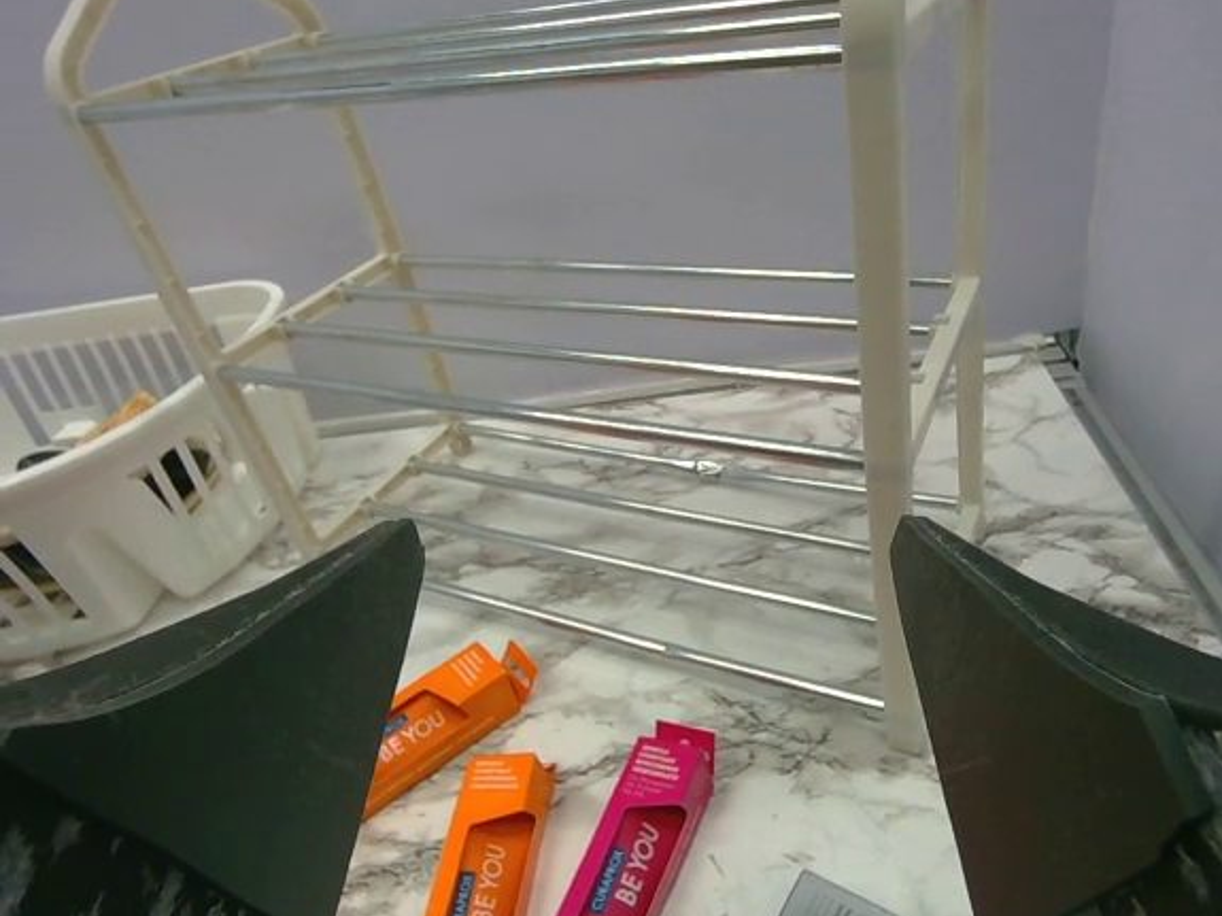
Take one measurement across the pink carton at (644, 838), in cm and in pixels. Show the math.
Physical size ~ 4.4 cm
Opposite edges: (602, 819), (684, 856)
Apparent size = sqrt((684 - 602)**2 + (856 - 819)**2) = 90 px
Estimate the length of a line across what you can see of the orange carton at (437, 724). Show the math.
Physical size ~ 4.9 cm
Opposite edges: (411, 686), (458, 754)
Apparent size = sqrt((458 - 411)**2 + (754 - 686)**2) = 83 px
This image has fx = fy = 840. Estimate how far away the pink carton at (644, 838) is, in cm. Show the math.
Depth = focal length * physical size / apparent size = 840 * 4.4 / 90 = 41.1 cm
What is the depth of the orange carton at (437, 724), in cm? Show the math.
Depth = focal length * physical size / apparent size = 840 * 4.9 / 83 = 49.6 cm
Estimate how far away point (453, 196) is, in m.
0.728
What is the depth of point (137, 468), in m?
0.567
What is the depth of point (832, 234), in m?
0.736
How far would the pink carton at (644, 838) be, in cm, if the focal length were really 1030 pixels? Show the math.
Depth = focal length * physical size / apparent size = 1030 * 4.4 / 90 = 50.4 cm
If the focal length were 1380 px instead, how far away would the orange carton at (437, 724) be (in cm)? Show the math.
Depth = focal length * physical size / apparent size = 1380 * 4.9 / 83 = 81.5 cm
